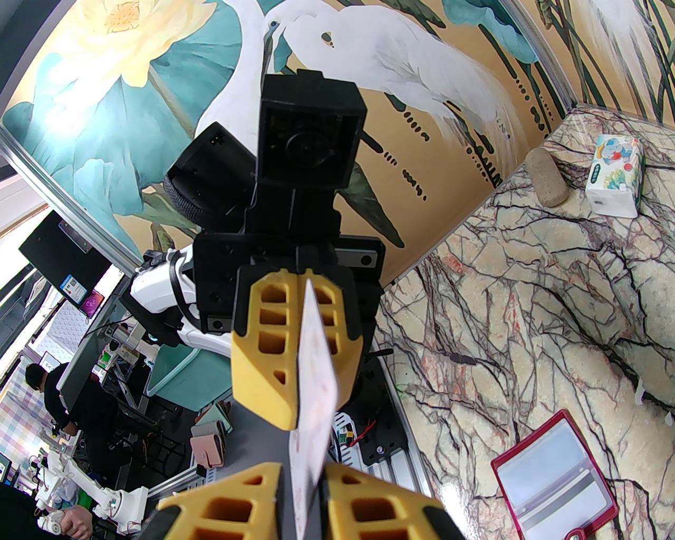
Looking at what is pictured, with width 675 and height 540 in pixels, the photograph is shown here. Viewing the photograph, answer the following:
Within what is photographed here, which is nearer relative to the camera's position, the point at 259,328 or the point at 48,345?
the point at 259,328

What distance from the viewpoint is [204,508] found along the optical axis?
0.061 metres

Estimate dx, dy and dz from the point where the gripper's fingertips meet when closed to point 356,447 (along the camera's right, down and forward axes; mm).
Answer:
(75, 211, 387)

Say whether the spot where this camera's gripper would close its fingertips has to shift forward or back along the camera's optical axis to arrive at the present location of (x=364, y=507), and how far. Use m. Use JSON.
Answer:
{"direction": "back", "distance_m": 0.022}

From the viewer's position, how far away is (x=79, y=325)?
3690 mm

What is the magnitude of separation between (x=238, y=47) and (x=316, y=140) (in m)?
0.551

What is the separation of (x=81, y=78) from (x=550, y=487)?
0.976 metres

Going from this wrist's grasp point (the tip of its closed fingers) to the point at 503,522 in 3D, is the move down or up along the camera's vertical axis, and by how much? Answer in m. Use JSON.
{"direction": "down", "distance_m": 0.213}

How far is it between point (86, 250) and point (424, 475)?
867 mm

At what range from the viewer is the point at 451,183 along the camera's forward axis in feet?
2.240

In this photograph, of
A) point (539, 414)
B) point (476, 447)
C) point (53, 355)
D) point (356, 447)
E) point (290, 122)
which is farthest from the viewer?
point (53, 355)

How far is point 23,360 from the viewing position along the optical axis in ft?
9.100

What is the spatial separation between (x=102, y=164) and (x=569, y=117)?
100.6cm

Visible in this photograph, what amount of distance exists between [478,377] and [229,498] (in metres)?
0.434

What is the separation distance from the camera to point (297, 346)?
0.133 meters

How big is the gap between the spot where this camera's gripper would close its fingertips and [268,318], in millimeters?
66

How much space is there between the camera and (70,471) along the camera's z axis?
67.9cm

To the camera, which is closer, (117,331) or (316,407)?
(316,407)

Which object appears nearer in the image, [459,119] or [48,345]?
[459,119]

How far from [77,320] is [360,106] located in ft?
15.088

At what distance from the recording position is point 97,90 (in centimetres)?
53.8

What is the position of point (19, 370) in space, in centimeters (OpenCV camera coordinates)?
(-304.5, 104.5, 267.8)

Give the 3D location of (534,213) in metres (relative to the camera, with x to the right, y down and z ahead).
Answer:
(0.392, -0.101, 0.499)

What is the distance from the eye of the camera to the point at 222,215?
236 mm

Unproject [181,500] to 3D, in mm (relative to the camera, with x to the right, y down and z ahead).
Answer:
(-27, 49, 61)

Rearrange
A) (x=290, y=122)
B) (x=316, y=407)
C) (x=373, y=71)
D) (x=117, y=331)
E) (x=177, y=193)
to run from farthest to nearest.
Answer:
(x=117, y=331) > (x=373, y=71) > (x=177, y=193) > (x=290, y=122) > (x=316, y=407)

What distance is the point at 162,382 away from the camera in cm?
85.8
